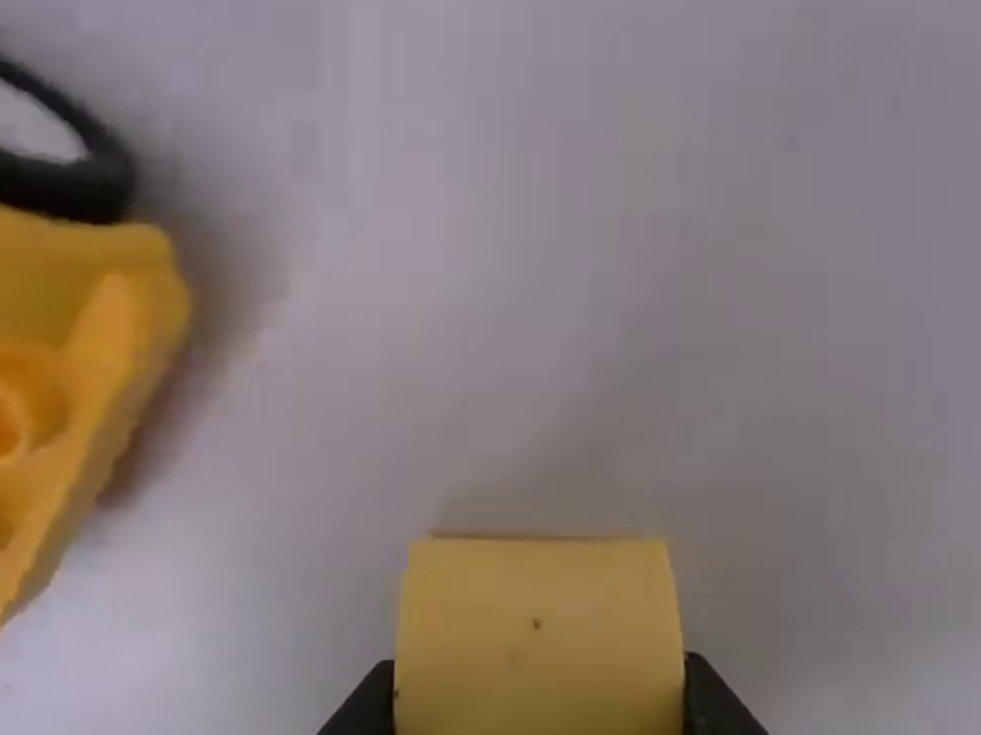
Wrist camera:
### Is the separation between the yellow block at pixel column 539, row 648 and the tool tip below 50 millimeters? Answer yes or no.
Yes.

